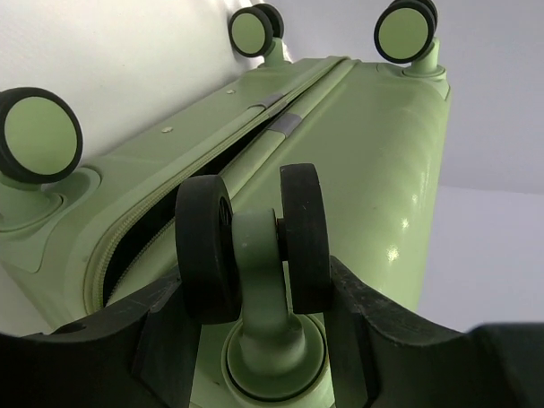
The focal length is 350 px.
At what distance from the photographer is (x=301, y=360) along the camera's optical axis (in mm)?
133

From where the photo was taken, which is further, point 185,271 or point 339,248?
point 339,248

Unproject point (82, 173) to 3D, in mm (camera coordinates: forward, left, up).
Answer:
(249, 135, 22)

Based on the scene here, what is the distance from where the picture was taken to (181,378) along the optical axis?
0.308ft

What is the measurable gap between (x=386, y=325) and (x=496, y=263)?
958 millimetres

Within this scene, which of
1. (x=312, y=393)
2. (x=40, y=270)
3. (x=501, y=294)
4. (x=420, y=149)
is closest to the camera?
(x=312, y=393)

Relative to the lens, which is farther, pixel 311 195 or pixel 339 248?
pixel 339 248

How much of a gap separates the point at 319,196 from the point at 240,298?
4.4 cm

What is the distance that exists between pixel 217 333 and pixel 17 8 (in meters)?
0.241

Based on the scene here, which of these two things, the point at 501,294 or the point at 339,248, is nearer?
the point at 339,248

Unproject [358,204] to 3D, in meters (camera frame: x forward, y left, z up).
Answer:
(0.230, -0.057, 0.000)

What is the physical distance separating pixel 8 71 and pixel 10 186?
0.075m

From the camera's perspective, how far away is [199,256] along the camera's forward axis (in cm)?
10.6

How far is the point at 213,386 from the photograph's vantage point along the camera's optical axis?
0.139m

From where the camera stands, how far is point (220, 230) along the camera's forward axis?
0.115 metres

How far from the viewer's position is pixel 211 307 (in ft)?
0.361

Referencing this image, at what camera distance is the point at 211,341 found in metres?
0.144

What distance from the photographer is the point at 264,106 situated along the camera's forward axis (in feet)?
1.036

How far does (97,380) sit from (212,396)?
0.097 m

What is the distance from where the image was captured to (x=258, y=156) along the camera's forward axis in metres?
0.268

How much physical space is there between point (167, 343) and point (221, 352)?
61 mm

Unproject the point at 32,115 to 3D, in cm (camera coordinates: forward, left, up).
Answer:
(21.3, 14.5, 5.4)

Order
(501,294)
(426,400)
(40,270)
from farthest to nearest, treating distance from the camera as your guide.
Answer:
1. (501,294)
2. (40,270)
3. (426,400)
